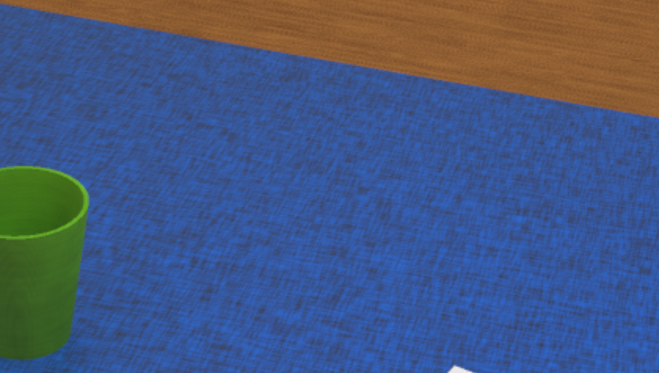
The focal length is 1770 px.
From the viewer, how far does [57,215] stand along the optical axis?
3.925 ft

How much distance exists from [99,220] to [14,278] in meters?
0.196

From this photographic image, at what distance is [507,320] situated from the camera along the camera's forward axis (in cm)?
124.9

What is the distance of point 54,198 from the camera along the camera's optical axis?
1.193m

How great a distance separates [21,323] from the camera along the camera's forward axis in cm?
116.3

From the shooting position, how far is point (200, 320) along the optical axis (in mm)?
1230

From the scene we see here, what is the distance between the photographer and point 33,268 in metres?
1.136

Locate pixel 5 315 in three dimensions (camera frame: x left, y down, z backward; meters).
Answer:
(0.207, 0.083, -1.159)

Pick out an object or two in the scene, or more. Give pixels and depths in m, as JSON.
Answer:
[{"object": "cup", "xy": [21, 270], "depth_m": 1.134}]

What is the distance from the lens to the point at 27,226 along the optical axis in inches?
47.46

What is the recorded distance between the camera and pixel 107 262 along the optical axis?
4.210 ft

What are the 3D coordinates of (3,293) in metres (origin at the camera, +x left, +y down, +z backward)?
(0.206, 0.068, -1.147)

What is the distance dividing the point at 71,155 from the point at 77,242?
26.2 cm
